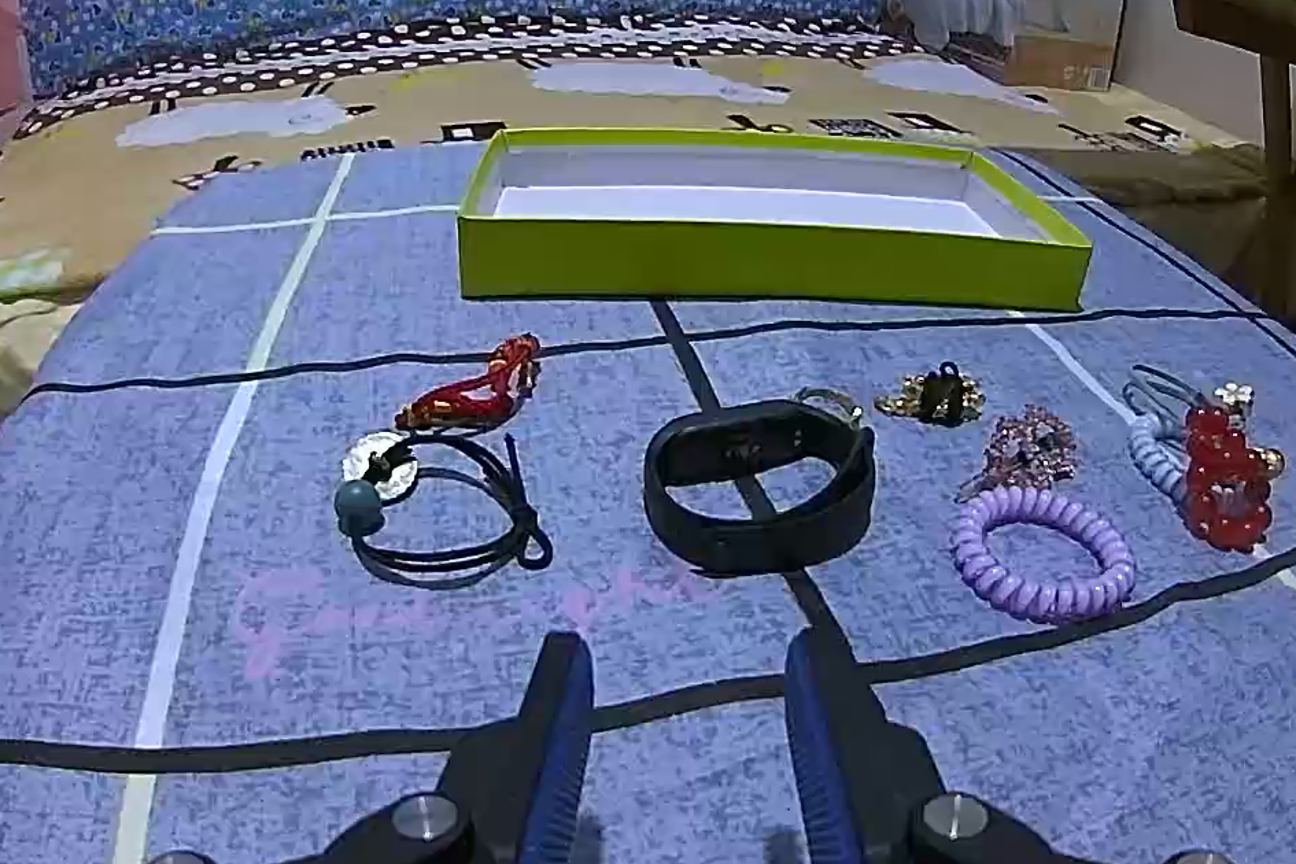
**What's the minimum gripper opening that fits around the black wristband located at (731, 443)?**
about 0.062 metres

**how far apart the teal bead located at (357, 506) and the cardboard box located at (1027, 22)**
about 1.449 metres

